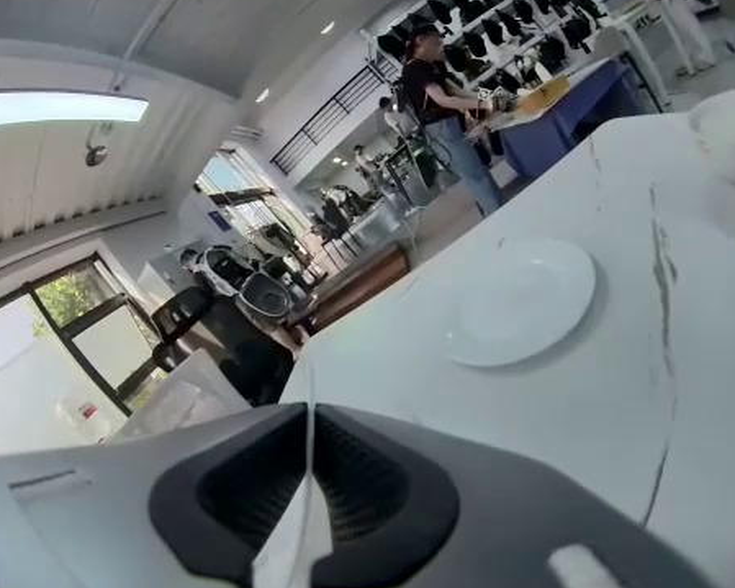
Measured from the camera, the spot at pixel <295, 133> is 426 cm away.
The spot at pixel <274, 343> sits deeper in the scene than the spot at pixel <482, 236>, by 86 cm.
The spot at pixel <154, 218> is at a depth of 251 cm.
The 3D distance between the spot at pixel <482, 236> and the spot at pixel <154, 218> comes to 385 cm.
